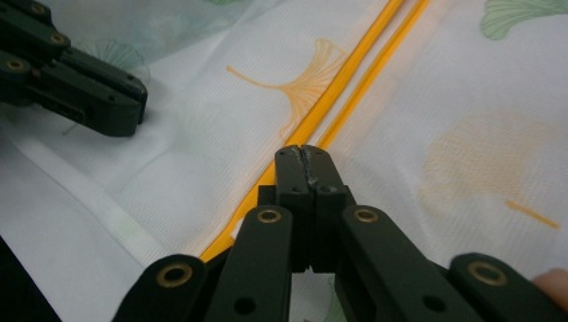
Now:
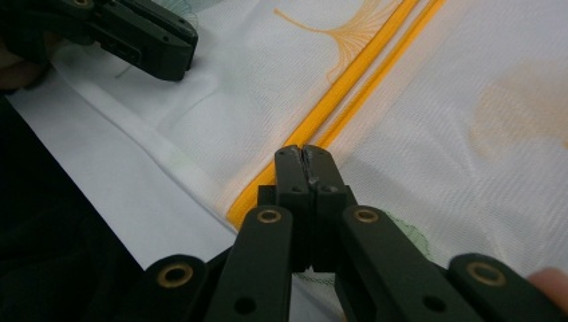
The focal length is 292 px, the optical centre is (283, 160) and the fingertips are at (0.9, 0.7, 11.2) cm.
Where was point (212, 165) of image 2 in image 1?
[165, 232]
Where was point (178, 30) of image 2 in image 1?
[126, 87]
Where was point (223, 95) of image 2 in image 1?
[176, 153]
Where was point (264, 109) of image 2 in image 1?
[219, 167]
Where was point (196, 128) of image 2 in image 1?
[148, 189]
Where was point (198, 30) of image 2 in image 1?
[150, 83]
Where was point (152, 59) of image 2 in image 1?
[98, 118]
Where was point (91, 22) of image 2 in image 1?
[28, 84]
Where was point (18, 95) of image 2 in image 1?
out of view
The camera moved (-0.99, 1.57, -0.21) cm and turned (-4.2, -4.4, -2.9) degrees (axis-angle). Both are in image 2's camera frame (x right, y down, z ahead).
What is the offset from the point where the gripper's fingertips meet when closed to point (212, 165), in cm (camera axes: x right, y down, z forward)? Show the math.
Same point in image 1: (165, 232)
Lens distortion: small
With the camera's turn undone = (165, 232) rotated by (4.2, 4.4, 2.9) degrees = (189, 203)
Parallax in y = 203 - 165 = 38 px
Pixels from centre = 203 - 160 = 43 px
Depth = (focal length · move down - pixels from centre · move ahead) / parallax = (292 · 1.57 - 43 · (-0.21)) / 38 = (458.44 - (-9.03)) / 38 = 467.47 / 38 = 12.3 cm
Right of the camera = (x - centre x) · depth / focal length = (212 - 283) · 12.3 / 292 = -3.0 cm
Down from the camera = (y - centre y) · depth / focal length = (165 - 160) · 12.3 / 292 = 0.2 cm
From the fingertips = (right, down, depth) - fingertips = (-3.0, 0.2, 12.3) - (0.9, 0.7, 11.2) = (-3.9, -0.5, 1.1) cm
Between the fingers? maybe
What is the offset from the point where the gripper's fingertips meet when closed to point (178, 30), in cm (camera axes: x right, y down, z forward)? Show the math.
Same point in image 1: (126, 87)
Lens distortion: small
With the camera's turn undone = (126, 87) rotated by (4.2, 4.4, 2.9) degrees = (155, 60)
Parallax in y = 60 - 30 = 30 px
Pixels from centre = 60 - 160 = -100 px
Depth = (focal length · move down - pixels from centre · move ahead) / parallax = (292 · 1.57 - (-100) · (-0.21)) / 30 = (458.44 - 21) / 30 = 437.44 / 30 = 14.6 cm
Right of the camera = (x - centre x) · depth / focal length = (178 - 283) · 14.6 / 292 = -5.2 cm
Down from the camera = (y - centre y) · depth / focal length = (30 - 160) · 14.6 / 292 = -6.5 cm
From the fingertips = (right, down, depth) - fingertips = (-5.2, -6.5, 14.6) - (0.9, 0.7, 11.2) = (-6.1, -7.2, 3.4) cm
Between the fingers? no
